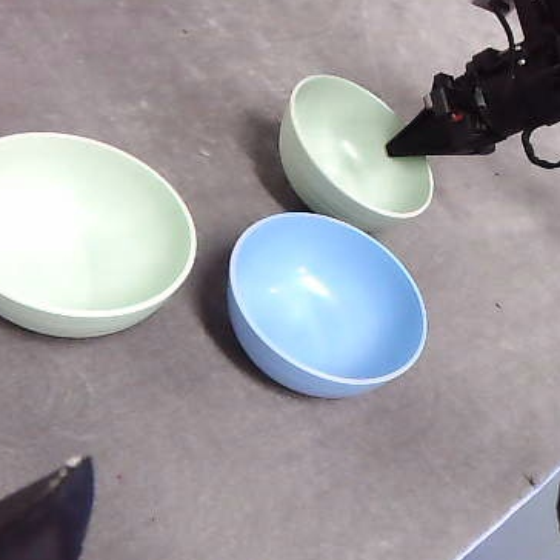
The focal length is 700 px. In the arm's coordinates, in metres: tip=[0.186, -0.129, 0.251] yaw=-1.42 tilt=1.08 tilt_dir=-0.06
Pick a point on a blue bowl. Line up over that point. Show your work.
Blue bowl: pixel (328, 305)
Going straight down, the gripper lands: below the image
Offset right in the image ≈ 0.092 m
Offset up in the image ≈ 0.270 m
Image right, in the arm's axes = (cos(yaw), sin(yaw)) = (cos(-1.42), sin(-1.42)) = (0.150, -0.989)
Image up, in the arm's axes = (-sin(yaw), cos(yaw)) = (0.989, 0.150)
Move = offset right * image right + offset up * image up = 0.092 * (0.150, -0.989) + 0.270 * (0.989, 0.150) = (0.281, -0.050) m
Target = tip + move = (0.186, -0.129) + (0.281, -0.050) = (0.467, -0.179) m
Distance to move = sqrt(0.281^2 + (-0.050)^2) = 0.285 m
Lined up before the move (within 0.02 m)? 0.285 >= 0.02, so no
